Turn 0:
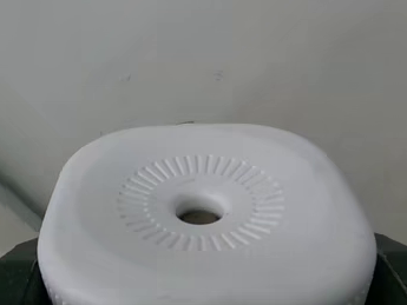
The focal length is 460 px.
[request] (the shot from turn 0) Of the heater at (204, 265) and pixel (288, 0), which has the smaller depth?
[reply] The heater at (204, 265)
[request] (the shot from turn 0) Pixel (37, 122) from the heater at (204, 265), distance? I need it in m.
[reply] 0.157 metres
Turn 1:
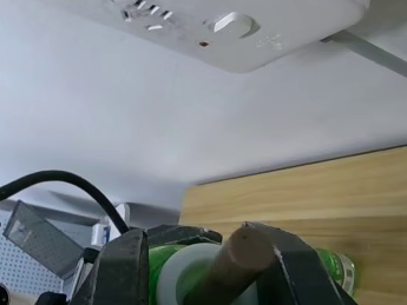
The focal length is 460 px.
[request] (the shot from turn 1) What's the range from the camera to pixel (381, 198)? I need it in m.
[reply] 0.358 metres
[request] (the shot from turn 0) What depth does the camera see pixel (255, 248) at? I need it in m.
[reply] 0.073 metres
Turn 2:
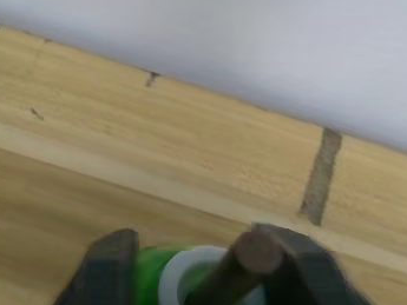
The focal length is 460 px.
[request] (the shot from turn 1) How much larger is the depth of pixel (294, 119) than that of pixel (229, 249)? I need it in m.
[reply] 0.324 metres
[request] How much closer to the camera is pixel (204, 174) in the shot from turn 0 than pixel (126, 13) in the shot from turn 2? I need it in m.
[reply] 0.089 metres
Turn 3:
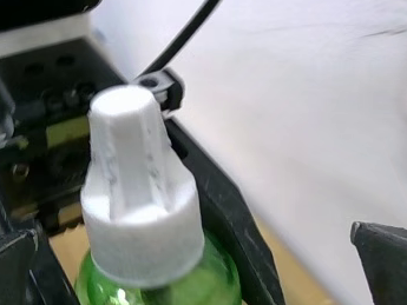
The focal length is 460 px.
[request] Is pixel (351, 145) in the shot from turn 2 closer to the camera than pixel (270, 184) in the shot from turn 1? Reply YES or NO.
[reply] YES
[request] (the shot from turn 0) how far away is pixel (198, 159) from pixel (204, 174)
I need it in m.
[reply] 0.005 metres
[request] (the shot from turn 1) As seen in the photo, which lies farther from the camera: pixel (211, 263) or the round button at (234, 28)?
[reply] The round button at (234, 28)
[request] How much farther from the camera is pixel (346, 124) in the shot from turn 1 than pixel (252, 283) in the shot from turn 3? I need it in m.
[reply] 0.267 metres
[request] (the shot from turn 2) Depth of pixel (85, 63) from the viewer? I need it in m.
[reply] 0.172 metres
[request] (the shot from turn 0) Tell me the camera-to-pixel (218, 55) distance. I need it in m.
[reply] 0.177 metres
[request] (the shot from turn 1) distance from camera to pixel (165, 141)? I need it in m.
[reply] 0.535 metres
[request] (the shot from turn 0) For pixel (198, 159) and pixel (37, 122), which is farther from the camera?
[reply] Pixel (37, 122)
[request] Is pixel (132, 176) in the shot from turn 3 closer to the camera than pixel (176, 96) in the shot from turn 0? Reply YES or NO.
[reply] YES
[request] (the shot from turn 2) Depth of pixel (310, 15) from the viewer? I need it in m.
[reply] 0.172 metres
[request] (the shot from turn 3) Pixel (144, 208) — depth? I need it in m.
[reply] 0.095 metres
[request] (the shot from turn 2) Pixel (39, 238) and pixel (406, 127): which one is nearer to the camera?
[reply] Pixel (39, 238)
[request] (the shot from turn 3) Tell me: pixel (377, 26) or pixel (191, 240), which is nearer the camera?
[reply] Pixel (191, 240)
